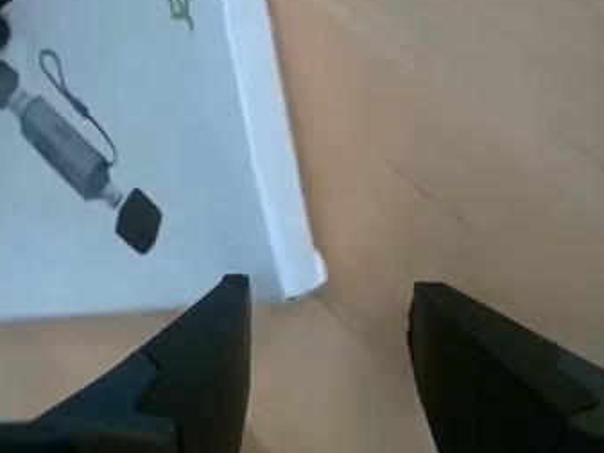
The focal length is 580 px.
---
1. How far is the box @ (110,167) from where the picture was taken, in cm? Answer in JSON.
{"value_cm": 13.4}
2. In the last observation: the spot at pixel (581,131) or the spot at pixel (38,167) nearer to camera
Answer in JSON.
{"value": "spot at pixel (581,131)"}
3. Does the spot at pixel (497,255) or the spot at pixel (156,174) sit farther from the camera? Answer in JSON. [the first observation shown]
{"value": "spot at pixel (156,174)"}
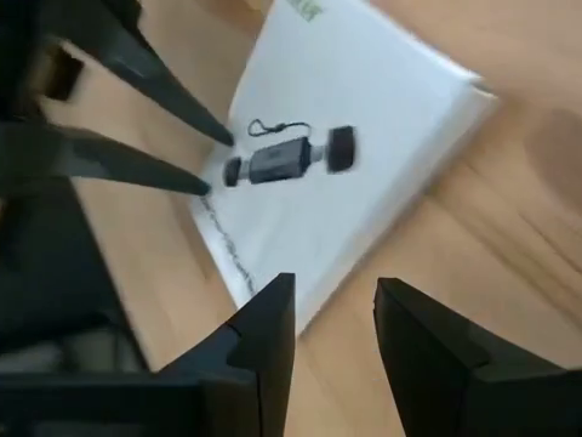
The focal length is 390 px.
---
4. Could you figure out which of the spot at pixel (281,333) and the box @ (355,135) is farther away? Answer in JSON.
{"value": "box @ (355,135)"}
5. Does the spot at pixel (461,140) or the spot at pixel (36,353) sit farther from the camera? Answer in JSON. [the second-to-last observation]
{"value": "spot at pixel (36,353)"}
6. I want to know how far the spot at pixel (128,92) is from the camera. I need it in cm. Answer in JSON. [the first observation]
{"value_cm": 12.6}
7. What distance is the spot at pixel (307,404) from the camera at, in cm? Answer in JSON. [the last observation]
{"value_cm": 16.7}
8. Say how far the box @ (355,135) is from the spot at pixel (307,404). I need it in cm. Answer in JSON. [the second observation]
{"value_cm": 11.4}
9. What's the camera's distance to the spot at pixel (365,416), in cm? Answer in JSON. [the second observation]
{"value_cm": 14.4}
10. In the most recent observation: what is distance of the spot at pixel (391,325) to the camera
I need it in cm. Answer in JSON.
{"value_cm": 8.8}
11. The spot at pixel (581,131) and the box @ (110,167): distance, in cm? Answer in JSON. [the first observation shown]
{"value_cm": 9.8}
